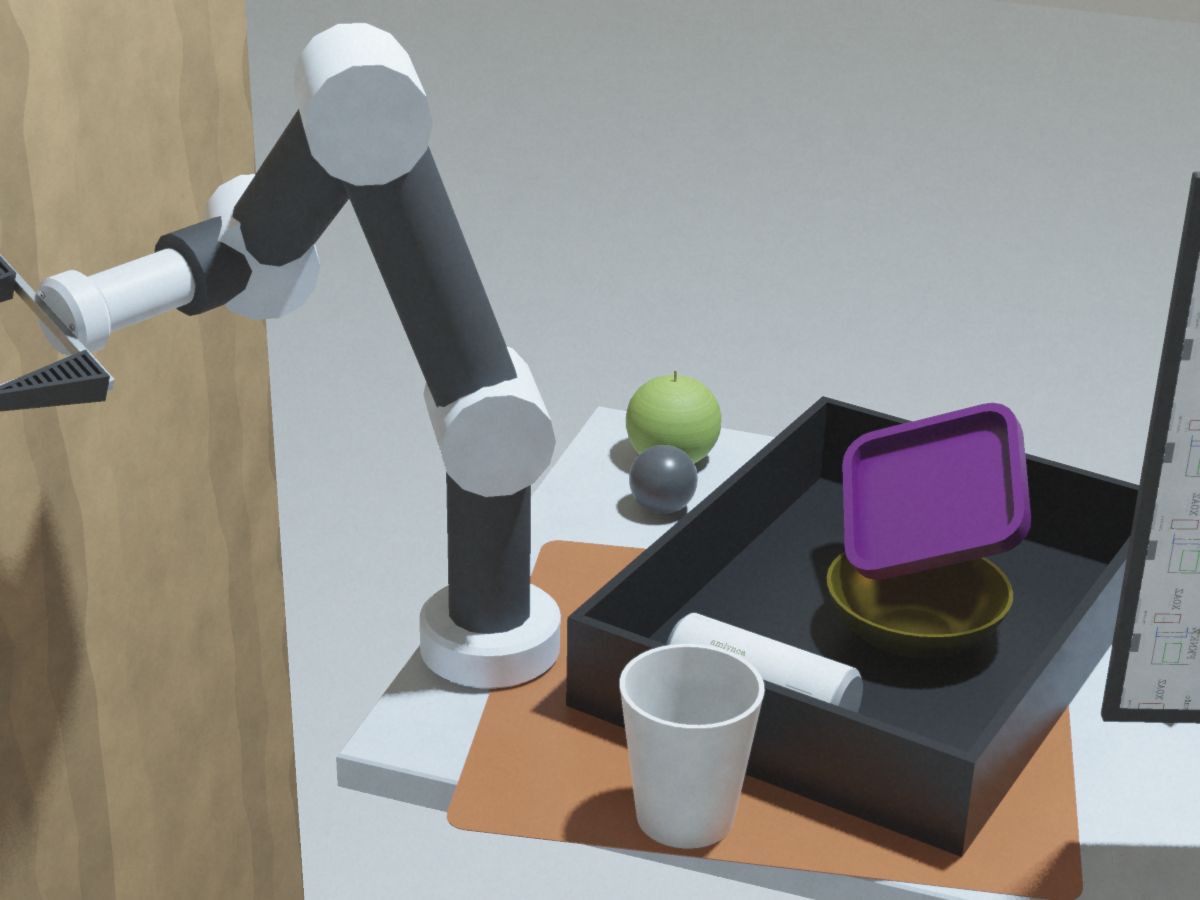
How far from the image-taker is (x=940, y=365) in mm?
3654

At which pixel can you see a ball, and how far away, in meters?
(663, 479), 1.630 meters

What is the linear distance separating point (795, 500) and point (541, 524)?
21.4cm

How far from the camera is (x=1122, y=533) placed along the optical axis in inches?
62.37

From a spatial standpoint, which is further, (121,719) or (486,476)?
(121,719)

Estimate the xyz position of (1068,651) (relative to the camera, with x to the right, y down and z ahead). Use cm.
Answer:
(32.3, 13.9, 139.3)

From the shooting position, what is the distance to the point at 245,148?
1823mm

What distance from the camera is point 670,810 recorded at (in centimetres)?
127.6

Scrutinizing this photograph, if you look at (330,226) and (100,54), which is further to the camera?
(330,226)

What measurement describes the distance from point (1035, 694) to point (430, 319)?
0.472 metres

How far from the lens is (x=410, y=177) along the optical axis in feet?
4.153

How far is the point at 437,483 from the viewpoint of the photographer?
10.638 feet

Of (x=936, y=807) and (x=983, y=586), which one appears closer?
(x=936, y=807)

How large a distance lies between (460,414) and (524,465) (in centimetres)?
6.1

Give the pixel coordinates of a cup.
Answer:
[689, 759]

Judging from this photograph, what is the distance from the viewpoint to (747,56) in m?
5.222

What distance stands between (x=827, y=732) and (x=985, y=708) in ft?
0.569

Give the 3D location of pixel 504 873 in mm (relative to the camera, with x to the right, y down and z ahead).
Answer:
(-115, 508, 2421)

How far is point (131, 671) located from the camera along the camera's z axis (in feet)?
5.864
